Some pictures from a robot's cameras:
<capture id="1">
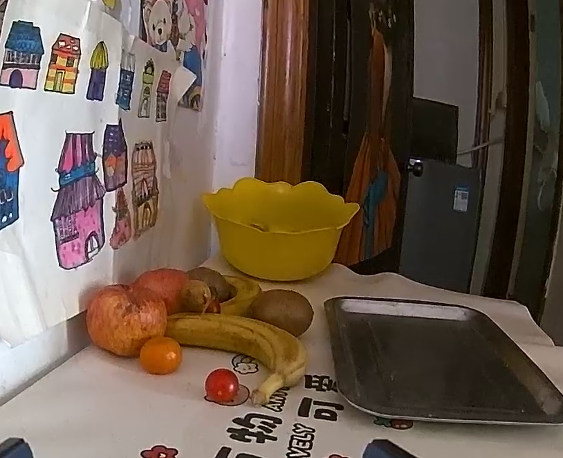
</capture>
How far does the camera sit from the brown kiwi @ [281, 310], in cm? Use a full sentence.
The brown kiwi @ [281, 310] sits 47.2 cm from the camera.
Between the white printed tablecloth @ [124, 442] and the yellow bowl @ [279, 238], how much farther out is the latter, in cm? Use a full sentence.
Depth-wise, the yellow bowl @ [279, 238] exceeds the white printed tablecloth @ [124, 442] by 37.9 cm.
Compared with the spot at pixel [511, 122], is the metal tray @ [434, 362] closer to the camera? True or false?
true
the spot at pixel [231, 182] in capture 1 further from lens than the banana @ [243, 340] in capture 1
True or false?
true
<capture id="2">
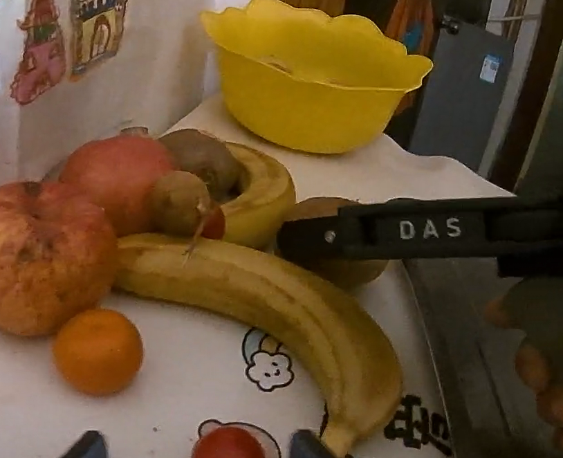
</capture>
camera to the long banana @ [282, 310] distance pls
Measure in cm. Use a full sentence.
The range from the camera to the long banana @ [282, 310] is 21.1 cm.
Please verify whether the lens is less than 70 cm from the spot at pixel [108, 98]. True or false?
true
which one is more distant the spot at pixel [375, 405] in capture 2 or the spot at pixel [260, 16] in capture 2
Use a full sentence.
Out of the spot at pixel [375, 405] in capture 2 and the spot at pixel [260, 16] in capture 2, the one further from the camera is the spot at pixel [260, 16] in capture 2.
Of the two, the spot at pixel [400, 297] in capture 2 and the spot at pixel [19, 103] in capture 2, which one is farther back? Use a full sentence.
Comparing how far the spot at pixel [400, 297] in capture 2 and the spot at pixel [19, 103] in capture 2 are from the camera, the farther is the spot at pixel [400, 297] in capture 2.
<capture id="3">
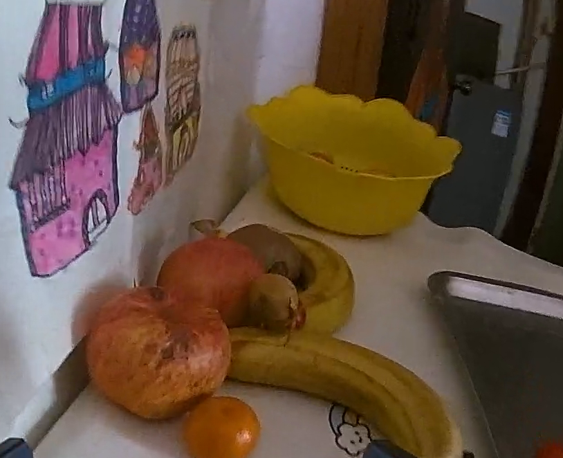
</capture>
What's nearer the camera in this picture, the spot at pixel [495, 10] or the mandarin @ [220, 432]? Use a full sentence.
Checking the spot at pixel [495, 10] against the mandarin @ [220, 432], the one with less depth is the mandarin @ [220, 432].
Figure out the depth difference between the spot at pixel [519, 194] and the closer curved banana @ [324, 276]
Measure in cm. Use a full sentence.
In this image, the spot at pixel [519, 194] is behind the curved banana @ [324, 276] by roughly 203.7 cm.
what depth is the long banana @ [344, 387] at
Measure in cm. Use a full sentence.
The camera sees the long banana @ [344, 387] at a depth of 25.4 cm.
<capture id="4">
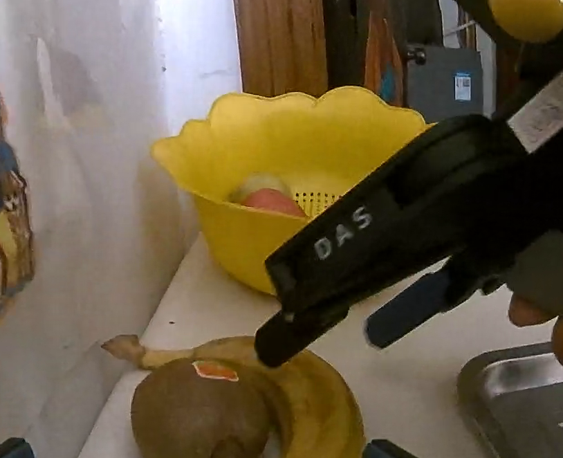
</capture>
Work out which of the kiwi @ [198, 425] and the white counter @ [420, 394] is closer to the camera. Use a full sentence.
Between the kiwi @ [198, 425] and the white counter @ [420, 394], the one closer to the camera is the kiwi.
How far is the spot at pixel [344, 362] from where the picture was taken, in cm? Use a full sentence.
The z-distance from the camera to the spot at pixel [344, 362] is 28.0 cm.
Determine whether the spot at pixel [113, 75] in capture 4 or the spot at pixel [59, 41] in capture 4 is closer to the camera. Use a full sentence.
Of the spot at pixel [113, 75] in capture 4 and the spot at pixel [59, 41] in capture 4, nearest the camera position is the spot at pixel [59, 41] in capture 4.
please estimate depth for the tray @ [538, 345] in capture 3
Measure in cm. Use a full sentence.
The tray @ [538, 345] in capture 3 sits 37.6 cm from the camera.
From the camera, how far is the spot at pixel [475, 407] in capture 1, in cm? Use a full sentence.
The camera sees the spot at pixel [475, 407] in capture 1 at a depth of 37.5 cm.
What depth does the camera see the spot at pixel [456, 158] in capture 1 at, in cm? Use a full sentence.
The spot at pixel [456, 158] in capture 1 appears at a camera distance of 252.5 cm.
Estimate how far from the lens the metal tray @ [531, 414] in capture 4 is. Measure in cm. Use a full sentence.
The metal tray @ [531, 414] in capture 4 sits 22.9 cm from the camera.
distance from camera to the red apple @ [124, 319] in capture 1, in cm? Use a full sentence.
The camera depth at the red apple @ [124, 319] in capture 1 is 38.6 cm.
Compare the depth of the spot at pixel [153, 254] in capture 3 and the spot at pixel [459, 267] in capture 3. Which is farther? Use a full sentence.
Depth comparison of the spot at pixel [153, 254] in capture 3 and the spot at pixel [459, 267] in capture 3: the farther is the spot at pixel [459, 267] in capture 3.
